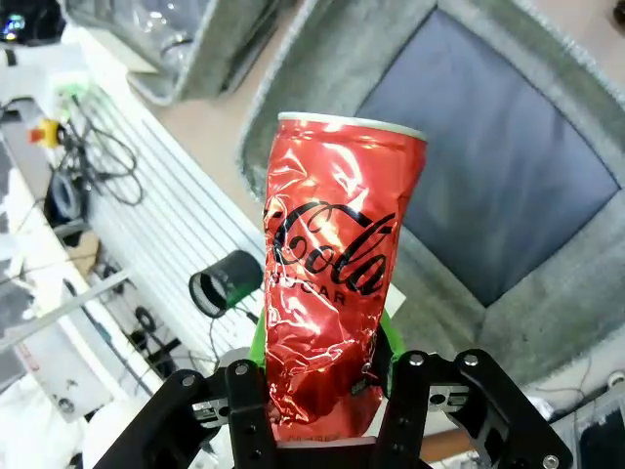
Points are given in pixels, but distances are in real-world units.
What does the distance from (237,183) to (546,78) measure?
310 mm

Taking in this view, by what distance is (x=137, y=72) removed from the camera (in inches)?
11.75

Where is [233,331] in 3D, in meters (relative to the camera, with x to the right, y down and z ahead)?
(-0.158, 0.180, 0.686)

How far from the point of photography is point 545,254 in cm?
25.2

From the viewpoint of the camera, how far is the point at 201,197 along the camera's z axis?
1.978 feet

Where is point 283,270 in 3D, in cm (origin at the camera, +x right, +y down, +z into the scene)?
(-0.9, 0.9, 11.1)

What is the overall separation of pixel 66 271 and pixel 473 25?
37.02 inches

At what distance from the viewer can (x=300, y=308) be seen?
0.112 metres

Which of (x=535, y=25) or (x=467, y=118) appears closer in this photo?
(x=535, y=25)

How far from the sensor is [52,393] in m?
0.751

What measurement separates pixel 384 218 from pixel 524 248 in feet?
0.724

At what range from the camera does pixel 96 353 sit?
2.620ft

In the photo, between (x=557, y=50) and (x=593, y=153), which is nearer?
(x=557, y=50)

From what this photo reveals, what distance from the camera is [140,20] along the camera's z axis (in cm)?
35.1

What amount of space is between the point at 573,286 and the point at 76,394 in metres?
1.129

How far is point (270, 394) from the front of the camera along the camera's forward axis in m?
0.118

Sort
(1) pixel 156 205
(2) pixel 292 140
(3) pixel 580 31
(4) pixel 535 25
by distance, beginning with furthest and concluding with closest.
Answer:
(1) pixel 156 205, (3) pixel 580 31, (4) pixel 535 25, (2) pixel 292 140

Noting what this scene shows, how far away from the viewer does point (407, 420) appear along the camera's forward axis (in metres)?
0.082

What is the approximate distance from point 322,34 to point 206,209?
440 millimetres

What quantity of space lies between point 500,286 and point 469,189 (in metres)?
0.091

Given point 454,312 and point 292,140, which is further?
point 454,312

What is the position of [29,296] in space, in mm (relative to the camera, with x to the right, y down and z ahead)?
(-1039, 202, 1003)

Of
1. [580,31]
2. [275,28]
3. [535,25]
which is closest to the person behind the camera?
[535,25]
